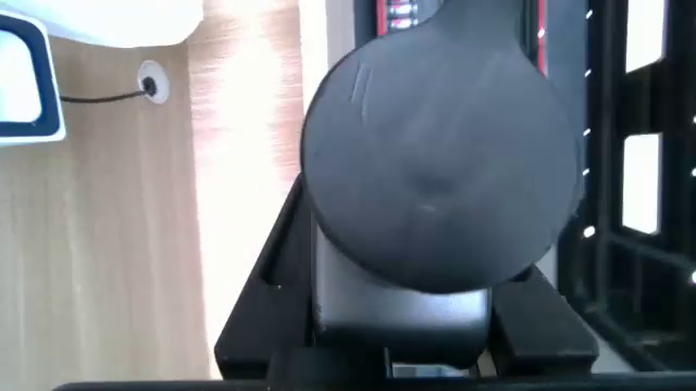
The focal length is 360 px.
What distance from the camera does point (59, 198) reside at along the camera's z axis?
37.0 centimetres

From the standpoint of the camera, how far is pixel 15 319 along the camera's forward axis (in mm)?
332

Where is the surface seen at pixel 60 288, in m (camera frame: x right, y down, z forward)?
(-0.305, 0.101, 0.371)

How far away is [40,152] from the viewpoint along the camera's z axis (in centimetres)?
35.1

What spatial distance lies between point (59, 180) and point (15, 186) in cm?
4.1

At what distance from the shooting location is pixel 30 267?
0.34 metres

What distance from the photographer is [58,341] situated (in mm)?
370

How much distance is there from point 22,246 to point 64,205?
55 millimetres

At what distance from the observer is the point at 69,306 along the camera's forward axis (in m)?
0.38

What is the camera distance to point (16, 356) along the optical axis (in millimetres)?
334

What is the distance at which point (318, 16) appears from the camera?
32.1cm

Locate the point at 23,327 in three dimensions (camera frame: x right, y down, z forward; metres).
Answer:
(-0.313, 0.129, 0.338)

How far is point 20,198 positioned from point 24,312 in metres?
0.11

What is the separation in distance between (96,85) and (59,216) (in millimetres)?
154

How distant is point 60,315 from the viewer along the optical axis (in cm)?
37.2

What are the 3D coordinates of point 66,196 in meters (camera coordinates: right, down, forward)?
(-0.302, 0.003, 0.377)
